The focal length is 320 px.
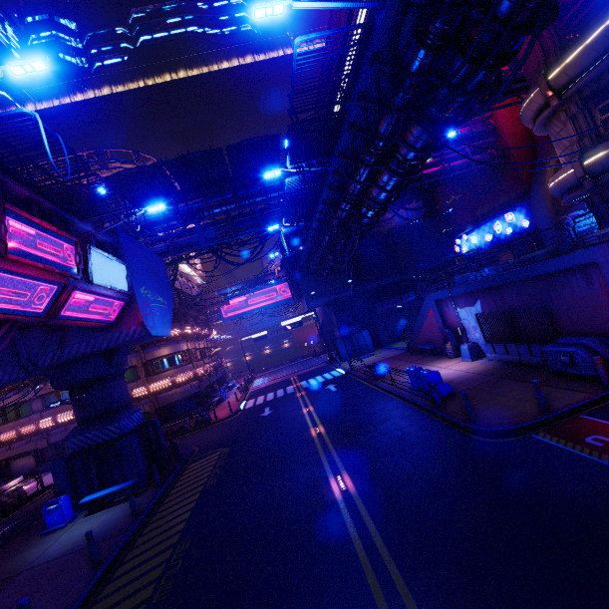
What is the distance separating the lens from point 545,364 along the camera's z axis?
13.5 m

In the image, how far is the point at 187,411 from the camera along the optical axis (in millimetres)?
32753

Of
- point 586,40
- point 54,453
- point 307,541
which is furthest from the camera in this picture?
point 54,453

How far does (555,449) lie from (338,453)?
7.41m

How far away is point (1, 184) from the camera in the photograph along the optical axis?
9890 mm

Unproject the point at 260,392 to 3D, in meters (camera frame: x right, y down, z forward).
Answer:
(-5.05, 10.10, 36.76)

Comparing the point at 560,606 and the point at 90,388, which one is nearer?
the point at 560,606

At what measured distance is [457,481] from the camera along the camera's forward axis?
8.82m

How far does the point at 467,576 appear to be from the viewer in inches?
235

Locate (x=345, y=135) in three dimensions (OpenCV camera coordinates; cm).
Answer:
(167, -694, 1302)

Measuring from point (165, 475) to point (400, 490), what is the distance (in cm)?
1335

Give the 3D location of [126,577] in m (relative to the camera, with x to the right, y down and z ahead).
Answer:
(-5.27, 8.07, 9.46)

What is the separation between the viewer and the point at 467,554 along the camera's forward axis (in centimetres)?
643

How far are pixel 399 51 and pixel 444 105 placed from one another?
2296 mm

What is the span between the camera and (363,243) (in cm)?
4060

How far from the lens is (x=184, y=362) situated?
34355 millimetres

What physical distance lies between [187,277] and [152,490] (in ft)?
104

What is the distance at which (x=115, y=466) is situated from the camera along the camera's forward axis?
16.3 m

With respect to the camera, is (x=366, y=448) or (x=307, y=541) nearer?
(x=307, y=541)

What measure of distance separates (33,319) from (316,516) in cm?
1134

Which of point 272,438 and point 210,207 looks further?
point 210,207

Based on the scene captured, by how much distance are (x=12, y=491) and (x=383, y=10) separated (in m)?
32.8

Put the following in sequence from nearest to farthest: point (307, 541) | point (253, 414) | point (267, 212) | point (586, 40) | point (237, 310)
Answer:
point (307, 541), point (586, 40), point (253, 414), point (267, 212), point (237, 310)
